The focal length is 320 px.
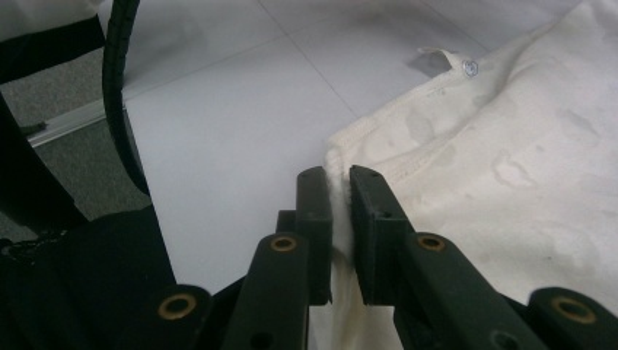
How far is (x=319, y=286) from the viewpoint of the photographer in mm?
79

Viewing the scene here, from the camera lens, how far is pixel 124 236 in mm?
241

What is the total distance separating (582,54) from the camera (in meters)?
0.171

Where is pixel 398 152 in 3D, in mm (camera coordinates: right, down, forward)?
(41, -10, 143)

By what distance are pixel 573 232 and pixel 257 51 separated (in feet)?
0.607

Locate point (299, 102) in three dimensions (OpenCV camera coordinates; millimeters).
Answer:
(-4, -40, 175)

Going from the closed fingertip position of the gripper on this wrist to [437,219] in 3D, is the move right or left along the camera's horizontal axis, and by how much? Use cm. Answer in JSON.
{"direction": "right", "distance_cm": 3.8}

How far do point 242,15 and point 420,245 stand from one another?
0.208m

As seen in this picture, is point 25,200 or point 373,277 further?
point 25,200

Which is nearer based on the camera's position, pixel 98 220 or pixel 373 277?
pixel 373 277

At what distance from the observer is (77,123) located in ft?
3.529

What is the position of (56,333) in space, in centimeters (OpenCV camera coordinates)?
(-15.6, 9.8, 19.5)

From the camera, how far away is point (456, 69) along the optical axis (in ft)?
0.559

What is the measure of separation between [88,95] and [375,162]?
133.8cm

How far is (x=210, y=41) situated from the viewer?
20.8 cm

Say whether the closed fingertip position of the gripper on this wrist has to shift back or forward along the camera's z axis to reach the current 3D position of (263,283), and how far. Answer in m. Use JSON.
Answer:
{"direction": "back", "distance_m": 0.053}

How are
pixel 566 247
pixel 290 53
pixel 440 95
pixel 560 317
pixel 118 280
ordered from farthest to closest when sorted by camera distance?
pixel 118 280 > pixel 290 53 > pixel 440 95 > pixel 566 247 > pixel 560 317

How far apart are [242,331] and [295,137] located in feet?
0.403

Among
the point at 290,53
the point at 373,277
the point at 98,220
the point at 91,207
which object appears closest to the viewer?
the point at 373,277

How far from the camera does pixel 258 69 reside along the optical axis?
0.191 m

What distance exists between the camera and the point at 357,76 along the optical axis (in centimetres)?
18.1

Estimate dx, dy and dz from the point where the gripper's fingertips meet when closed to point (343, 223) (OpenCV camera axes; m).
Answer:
(0.002, 0.007, -0.016)

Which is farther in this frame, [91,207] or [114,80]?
[91,207]

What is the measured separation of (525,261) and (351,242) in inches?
2.17

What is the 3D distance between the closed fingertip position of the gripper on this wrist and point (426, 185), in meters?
0.038

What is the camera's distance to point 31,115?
1116 mm
